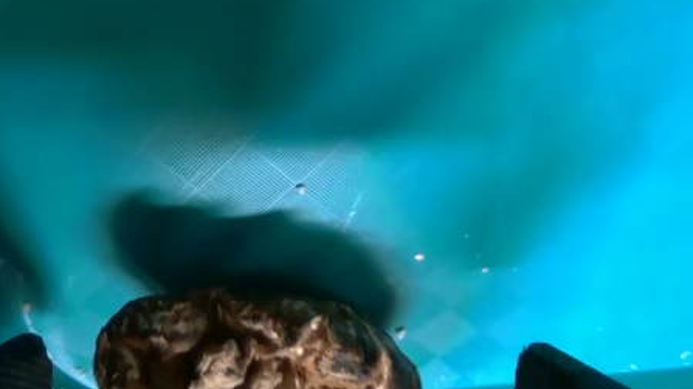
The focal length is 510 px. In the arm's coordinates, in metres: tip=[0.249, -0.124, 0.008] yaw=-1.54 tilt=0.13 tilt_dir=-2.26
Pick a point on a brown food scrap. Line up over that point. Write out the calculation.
Brown food scrap: at (251, 368)
Where the gripper would land: (279, 361)
Error right in the picture ≈ -0.006 m
Error up in the picture ≈ 0.005 m
Picture right, in the arm's axes = (cos(yaw), sin(yaw)) = (cos(-1.54), sin(-1.54)) = (0.031, -1.000)
Picture up, in the arm's axes = (-sin(yaw), cos(yaw)) = (1.000, 0.031)
Move = error right × picture right + error up × picture up = -0.006 × (0.031, -1.000) + 0.005 × (1.000, 0.031) = (0.005, 0.006) m
Goal = tip + move = (0.249, -0.124) + (0.005, 0.006) = (0.254, -0.118) m
Length of the move = √(0.005² + 0.006²) = 0.008 m
Lined up before the move (within 0.02 m)? 0.008 < 0.02, so yes
